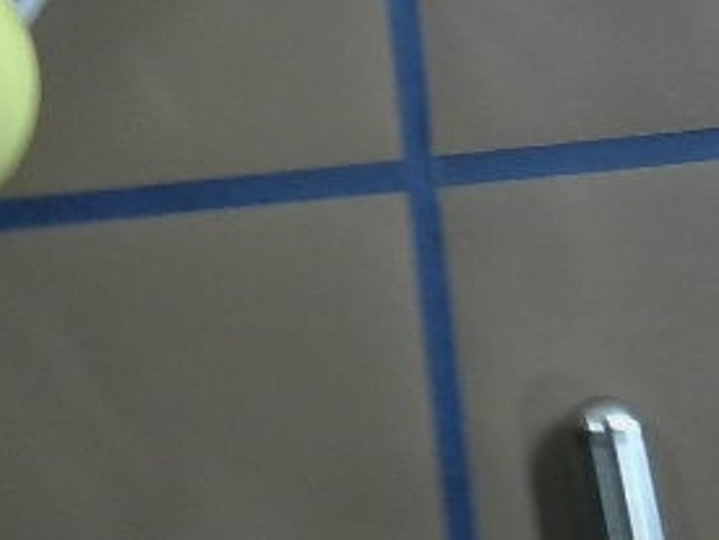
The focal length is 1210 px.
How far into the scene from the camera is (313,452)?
384mm

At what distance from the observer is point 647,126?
0.37 metres

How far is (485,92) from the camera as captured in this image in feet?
1.23

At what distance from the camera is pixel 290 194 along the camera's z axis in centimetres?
38.1

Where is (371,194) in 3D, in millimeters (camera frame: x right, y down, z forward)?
(4, -24, 379)

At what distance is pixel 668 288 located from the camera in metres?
0.37

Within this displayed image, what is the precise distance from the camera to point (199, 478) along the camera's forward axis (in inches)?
15.25

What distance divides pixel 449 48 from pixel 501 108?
2.5 cm

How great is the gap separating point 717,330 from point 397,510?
11.6cm

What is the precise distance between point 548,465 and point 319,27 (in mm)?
155

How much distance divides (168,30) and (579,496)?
195 mm

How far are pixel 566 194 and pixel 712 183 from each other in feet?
0.15

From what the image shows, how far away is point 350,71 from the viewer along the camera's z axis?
1.242ft

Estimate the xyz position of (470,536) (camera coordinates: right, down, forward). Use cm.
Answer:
(3.5, 8.4, 38.0)

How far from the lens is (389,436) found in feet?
1.25

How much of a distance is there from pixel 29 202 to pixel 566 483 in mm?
191

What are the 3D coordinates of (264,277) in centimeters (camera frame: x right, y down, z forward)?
(-3.0, 0.3, 38.3)

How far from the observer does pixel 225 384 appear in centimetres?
38.6
